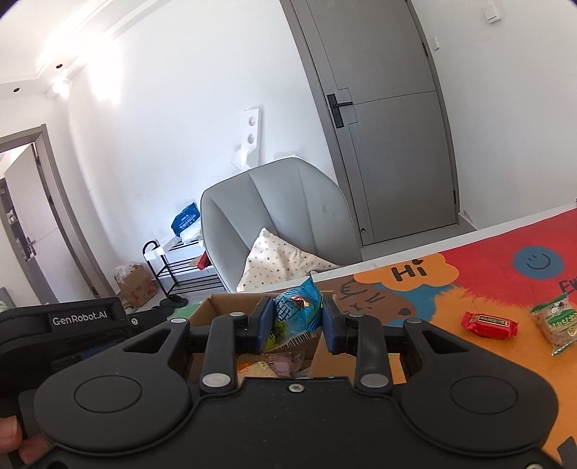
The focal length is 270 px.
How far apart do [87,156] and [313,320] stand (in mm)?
2628

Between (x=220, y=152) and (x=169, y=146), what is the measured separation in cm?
41.4

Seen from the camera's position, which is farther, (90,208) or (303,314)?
(90,208)

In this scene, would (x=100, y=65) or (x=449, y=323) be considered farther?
(x=100, y=65)

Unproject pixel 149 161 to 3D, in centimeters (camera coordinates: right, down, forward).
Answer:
(-112.1, -58.8, 177.9)

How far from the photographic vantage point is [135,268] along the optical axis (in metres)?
2.087

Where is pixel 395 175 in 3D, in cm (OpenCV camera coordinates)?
(65.9, -41.6, 167.4)

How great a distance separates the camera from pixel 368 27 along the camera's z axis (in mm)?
1275

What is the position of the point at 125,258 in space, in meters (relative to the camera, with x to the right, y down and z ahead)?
(-1.631, 0.197, 2.194)

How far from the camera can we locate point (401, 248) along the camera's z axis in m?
1.734

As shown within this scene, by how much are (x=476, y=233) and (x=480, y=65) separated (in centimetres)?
108.4

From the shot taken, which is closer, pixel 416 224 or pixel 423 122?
pixel 423 122

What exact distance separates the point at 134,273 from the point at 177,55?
1.818 meters

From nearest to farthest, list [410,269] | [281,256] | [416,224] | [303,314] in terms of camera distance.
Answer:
[303,314] < [410,269] < [281,256] < [416,224]

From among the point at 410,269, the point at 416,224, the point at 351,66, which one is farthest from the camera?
the point at 416,224

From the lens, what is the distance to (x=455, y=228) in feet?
5.590

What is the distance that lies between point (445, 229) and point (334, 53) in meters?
1.427

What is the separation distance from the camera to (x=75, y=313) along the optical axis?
95 mm

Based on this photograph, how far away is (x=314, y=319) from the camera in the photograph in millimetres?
125

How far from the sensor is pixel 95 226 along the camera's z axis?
204.5 cm

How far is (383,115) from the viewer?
59.90 inches

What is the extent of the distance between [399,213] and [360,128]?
64.0cm

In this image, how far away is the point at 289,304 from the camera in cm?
12.9
